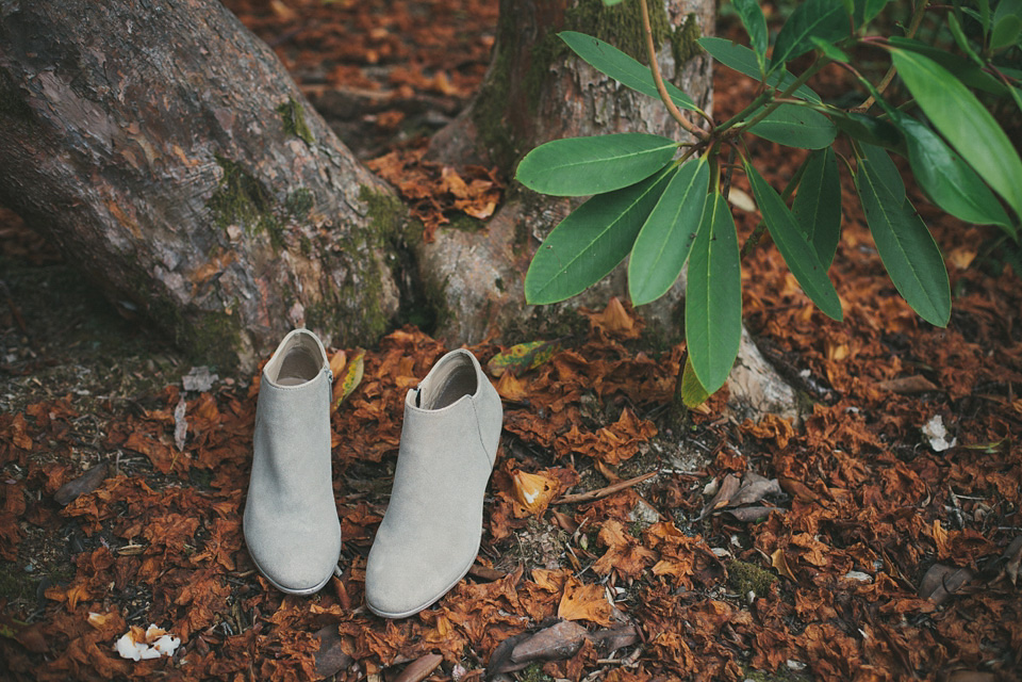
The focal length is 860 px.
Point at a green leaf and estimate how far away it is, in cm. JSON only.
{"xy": [714, 295], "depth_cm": 62.5}
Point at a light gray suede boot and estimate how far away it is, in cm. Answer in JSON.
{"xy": [435, 488], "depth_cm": 68.8}
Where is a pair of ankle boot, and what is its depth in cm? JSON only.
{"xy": [416, 493], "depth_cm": 68.9}
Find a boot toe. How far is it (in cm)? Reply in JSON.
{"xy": [411, 580], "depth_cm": 66.8}
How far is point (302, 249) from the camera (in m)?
0.84
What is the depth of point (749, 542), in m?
0.74
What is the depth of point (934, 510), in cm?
75.4
